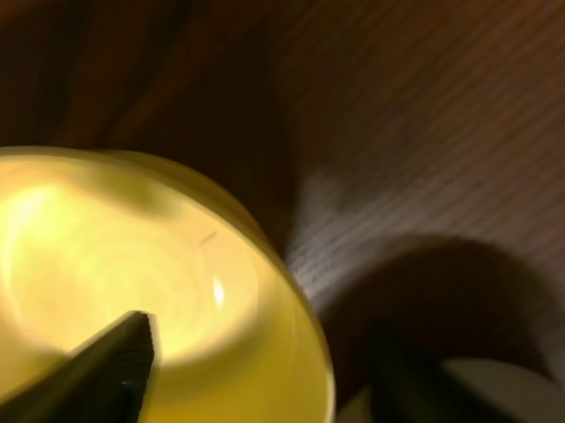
the yellow bowl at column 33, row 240 gripper-relative location: left by 0.069 meters; up by 0.009 meters; forward by 0.035 meters
